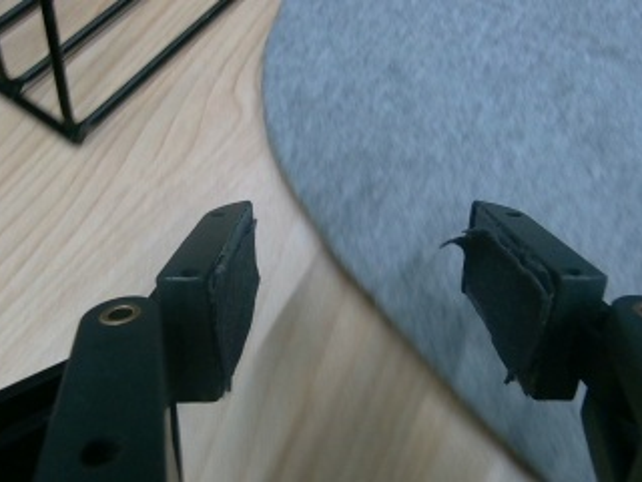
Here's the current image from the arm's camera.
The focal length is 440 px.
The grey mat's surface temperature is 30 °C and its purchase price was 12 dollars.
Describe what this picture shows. Two dark gripper jaws hover over a light wood-grain surface partly covered by a grey felt-like mat with a curved edge, with part of a black wire frame at the top left.
In this picture, how far from the camera is the grey cloth near (546, 129)? Approximately 146mm.
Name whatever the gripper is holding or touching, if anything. Nothing
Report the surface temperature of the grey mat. The grey mat's surface temperature is 30 °C.
In this picture, how far from the camera is point (39, 193)? Approximately 137mm.
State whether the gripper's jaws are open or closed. The gripper's jaws are open.
